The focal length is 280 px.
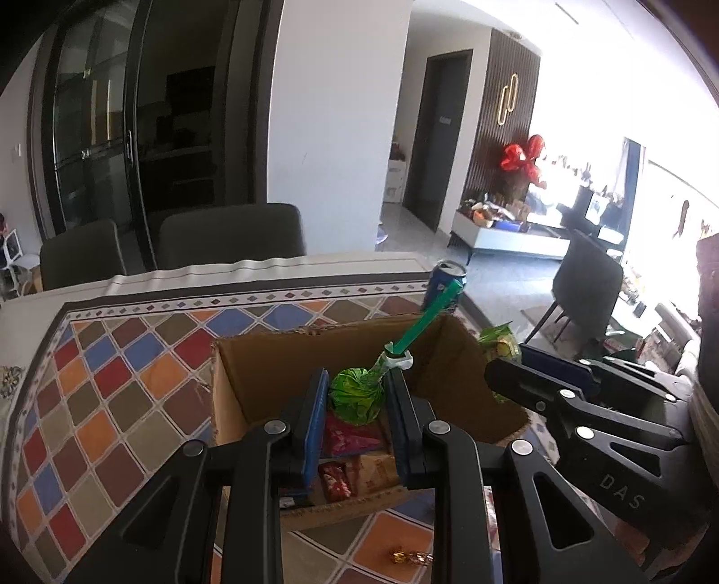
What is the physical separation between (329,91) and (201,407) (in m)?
1.278

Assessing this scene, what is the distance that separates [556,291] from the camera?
1.212 m

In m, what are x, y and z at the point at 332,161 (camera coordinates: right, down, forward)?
(-0.113, -0.690, 1.195)

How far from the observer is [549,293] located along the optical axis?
7.101 feet

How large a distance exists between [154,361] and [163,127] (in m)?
3.411

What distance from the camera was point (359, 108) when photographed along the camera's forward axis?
41.46 inches

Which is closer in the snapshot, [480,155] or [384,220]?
[480,155]

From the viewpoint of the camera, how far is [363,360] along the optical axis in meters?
0.277

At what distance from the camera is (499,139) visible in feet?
6.427

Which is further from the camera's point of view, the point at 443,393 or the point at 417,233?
the point at 417,233

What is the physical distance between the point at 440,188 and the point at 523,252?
119.2cm

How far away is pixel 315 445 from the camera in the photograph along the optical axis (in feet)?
0.269

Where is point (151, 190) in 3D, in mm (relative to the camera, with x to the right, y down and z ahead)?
(-2429, -1370, 2403)

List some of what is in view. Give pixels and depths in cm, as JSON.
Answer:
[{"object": "open cardboard box", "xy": [252, 382], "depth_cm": 24.9}, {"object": "green-wrapped lollipop", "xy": [357, 397], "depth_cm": 11.3}]

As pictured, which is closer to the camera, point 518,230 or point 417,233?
point 518,230

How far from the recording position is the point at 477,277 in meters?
2.175

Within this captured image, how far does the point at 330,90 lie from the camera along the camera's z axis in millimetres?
960

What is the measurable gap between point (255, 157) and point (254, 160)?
0.023 meters
